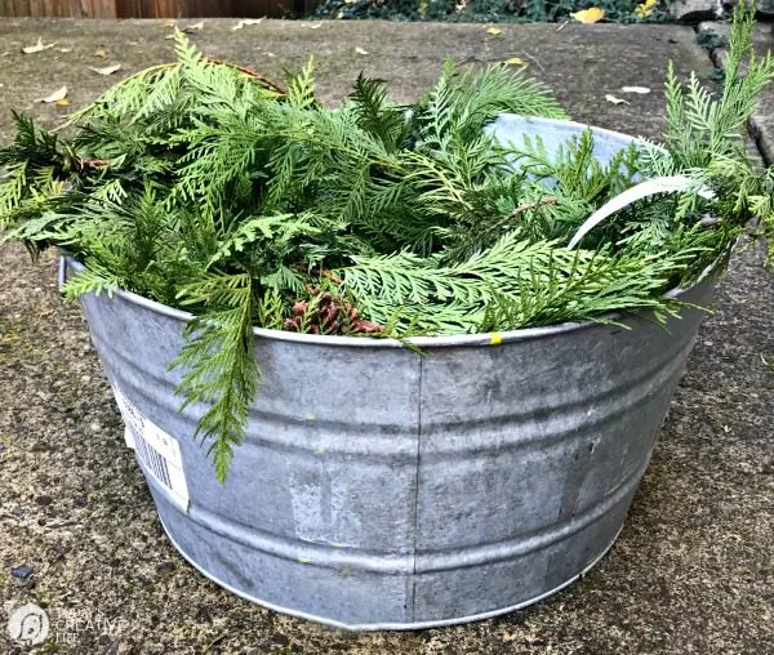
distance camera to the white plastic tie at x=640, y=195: 1072 millimetres
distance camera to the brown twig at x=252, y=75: 1274 millimetres
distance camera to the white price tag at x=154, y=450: 1189 millimetres
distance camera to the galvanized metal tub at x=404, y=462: 1075 millimetres
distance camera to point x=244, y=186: 1134 millimetres
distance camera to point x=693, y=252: 1079 millimetres
